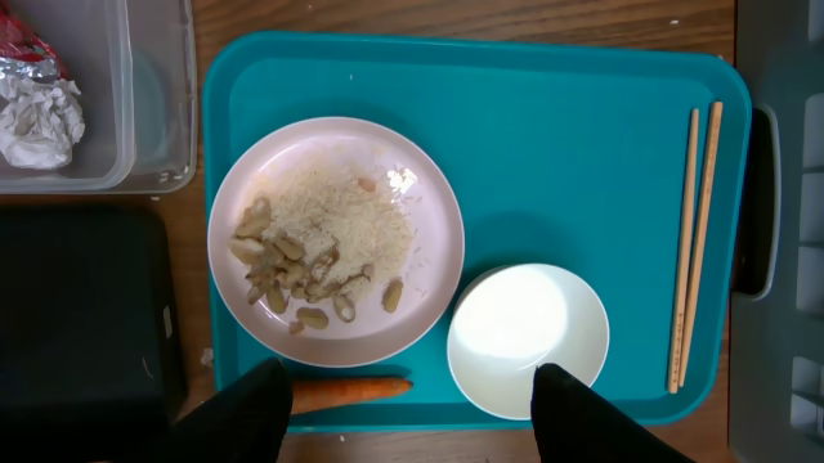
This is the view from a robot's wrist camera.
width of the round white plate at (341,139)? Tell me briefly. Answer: 0.186 meters, roughly.
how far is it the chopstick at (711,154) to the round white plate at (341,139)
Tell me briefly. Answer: About 0.293 meters, straight-line.
